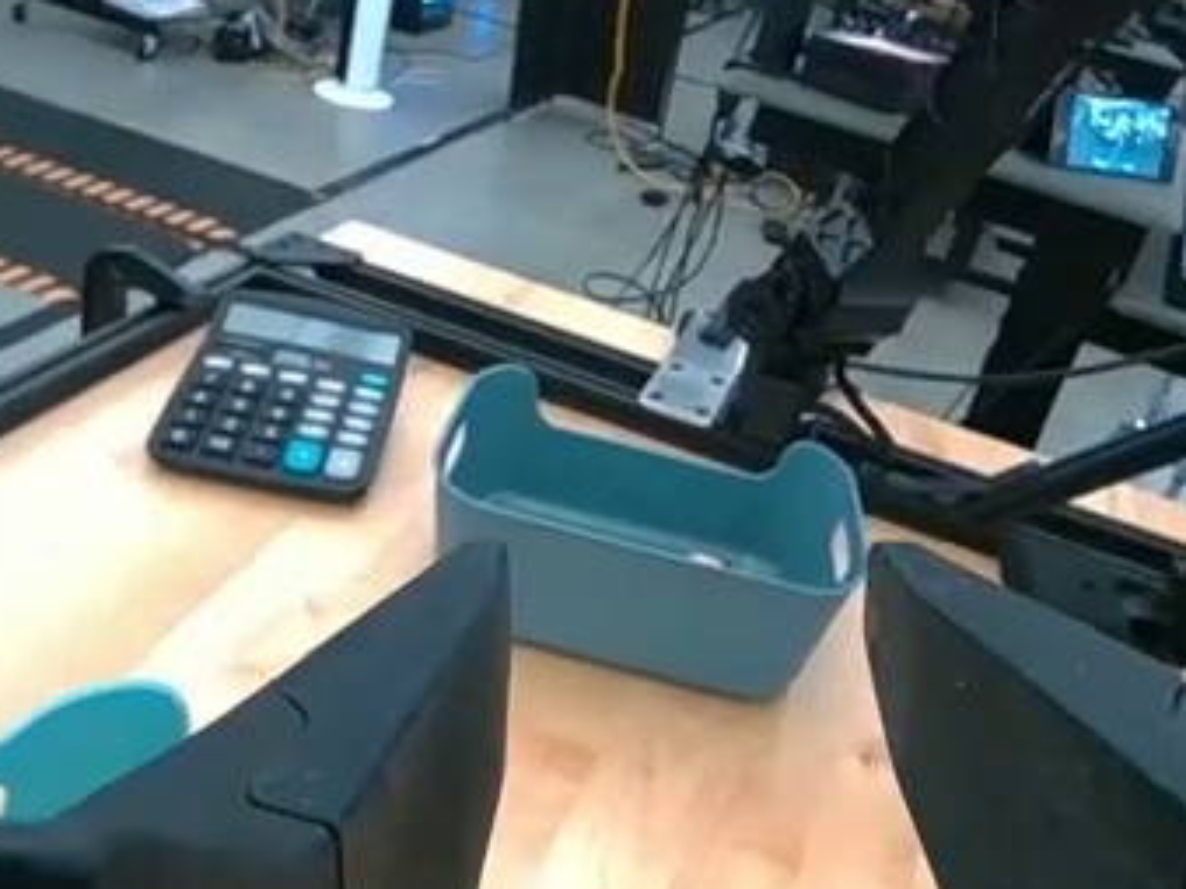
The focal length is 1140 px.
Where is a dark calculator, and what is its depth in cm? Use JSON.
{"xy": [285, 400], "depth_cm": 63.4}
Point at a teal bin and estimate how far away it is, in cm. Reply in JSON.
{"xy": [617, 558], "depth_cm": 49.0}
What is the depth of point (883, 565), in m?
0.104
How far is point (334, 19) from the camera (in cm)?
474.8
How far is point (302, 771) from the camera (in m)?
0.063
